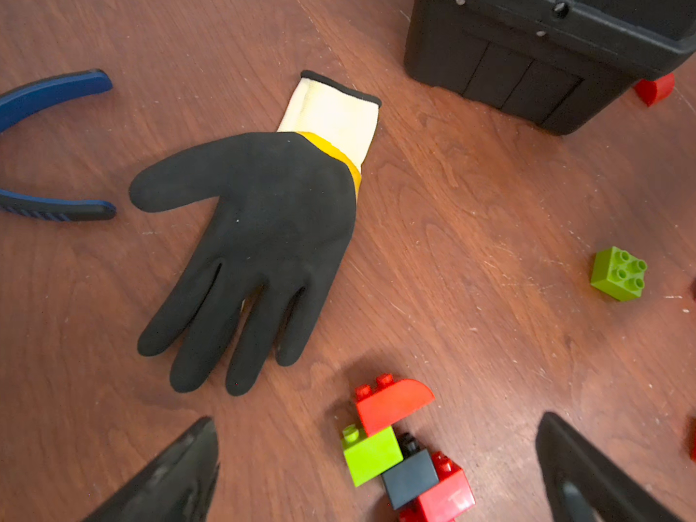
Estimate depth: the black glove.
234 millimetres.
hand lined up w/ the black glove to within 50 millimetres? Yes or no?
No.
